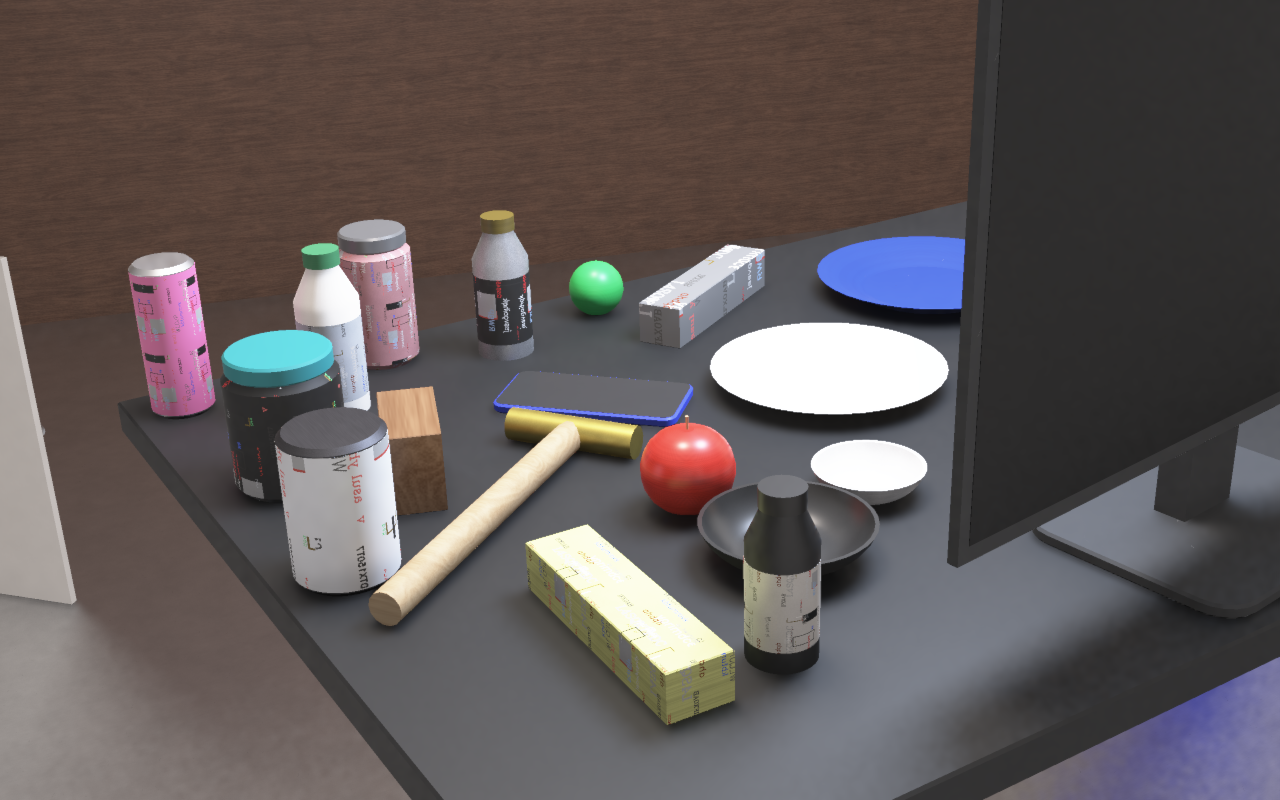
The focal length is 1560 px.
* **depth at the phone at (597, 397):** 1.32 m
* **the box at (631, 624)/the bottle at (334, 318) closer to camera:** the box
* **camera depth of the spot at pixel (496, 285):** 1.40 m
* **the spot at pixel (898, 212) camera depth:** 4.79 m
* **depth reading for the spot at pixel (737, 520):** 1.11 m
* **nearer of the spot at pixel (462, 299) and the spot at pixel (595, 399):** the spot at pixel (595, 399)
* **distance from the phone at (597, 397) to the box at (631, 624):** 0.41 m
